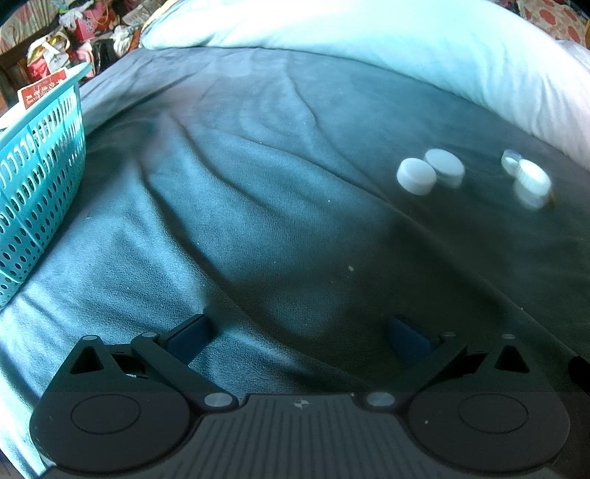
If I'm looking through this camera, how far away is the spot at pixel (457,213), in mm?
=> Around 174mm.
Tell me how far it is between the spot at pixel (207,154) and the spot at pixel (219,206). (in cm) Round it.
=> 7cm or so.
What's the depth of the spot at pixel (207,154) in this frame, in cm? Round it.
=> The camera is 21cm from the spot at pixel (207,154).
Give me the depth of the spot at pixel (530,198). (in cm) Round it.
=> Approximately 18cm.
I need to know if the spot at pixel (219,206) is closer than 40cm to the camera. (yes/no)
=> Yes.
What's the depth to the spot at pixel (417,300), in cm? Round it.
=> Roughly 14cm from the viewpoint.
